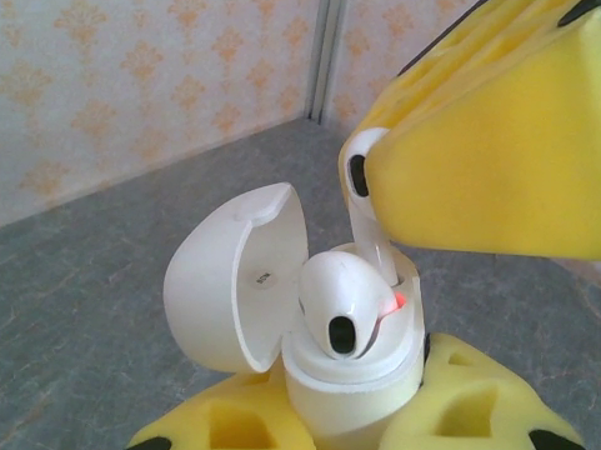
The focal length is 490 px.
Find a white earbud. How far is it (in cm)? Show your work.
Position in the image: (344, 296)
Edges: (307, 261), (373, 338)
Apparent size = √((373 - 307)² + (338 - 261)²) = 101 px
Actual size ≈ 1.5 cm
Depth = focal length × actual size / apparent size = 490 × 1.5 / 101 = 7.3 cm
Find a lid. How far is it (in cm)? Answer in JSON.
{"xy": [230, 294], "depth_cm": 7.7}
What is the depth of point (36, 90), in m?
0.55
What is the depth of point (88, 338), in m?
0.48
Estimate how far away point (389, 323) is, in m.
0.07
